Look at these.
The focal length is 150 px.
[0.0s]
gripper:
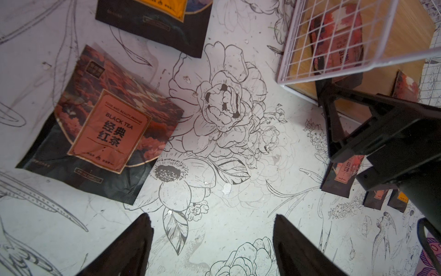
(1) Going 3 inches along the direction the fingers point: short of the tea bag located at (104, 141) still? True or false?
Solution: False.
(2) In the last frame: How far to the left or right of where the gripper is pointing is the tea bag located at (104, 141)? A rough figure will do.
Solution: 3 inches to the left.
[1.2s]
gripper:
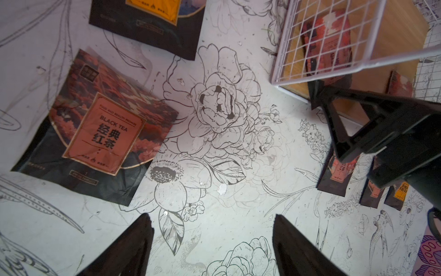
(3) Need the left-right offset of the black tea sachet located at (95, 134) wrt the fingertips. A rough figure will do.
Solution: 3 inches to the left.
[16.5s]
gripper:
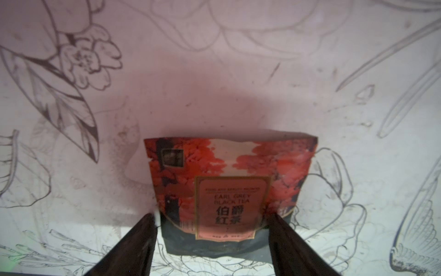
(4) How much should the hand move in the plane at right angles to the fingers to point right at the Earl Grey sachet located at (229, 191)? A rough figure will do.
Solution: 0 inches to the right, then 1 inch up.
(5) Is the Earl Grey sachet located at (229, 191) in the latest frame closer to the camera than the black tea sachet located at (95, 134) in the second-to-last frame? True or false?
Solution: True.
